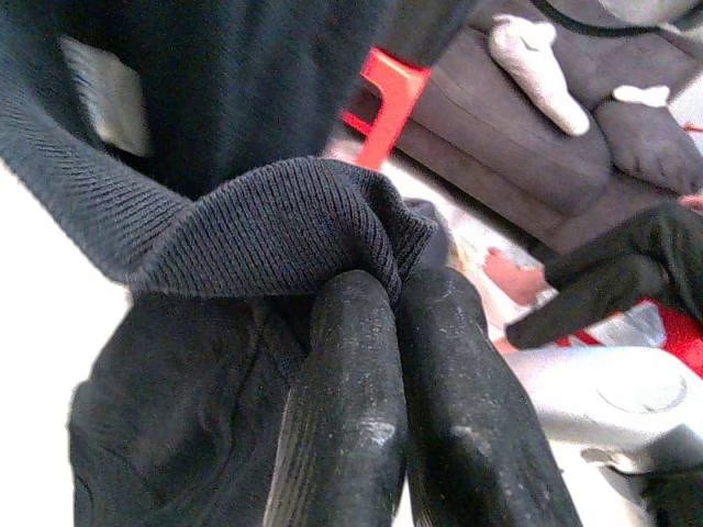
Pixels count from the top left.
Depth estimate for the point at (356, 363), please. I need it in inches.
about 2.4 in
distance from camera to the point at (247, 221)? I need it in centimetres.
about 8.2 cm
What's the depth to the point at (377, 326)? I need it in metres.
about 0.069 m
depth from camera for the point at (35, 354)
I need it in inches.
about 29.0 in
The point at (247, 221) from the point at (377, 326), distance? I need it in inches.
about 1.3 in
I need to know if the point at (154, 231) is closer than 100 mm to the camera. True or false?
true
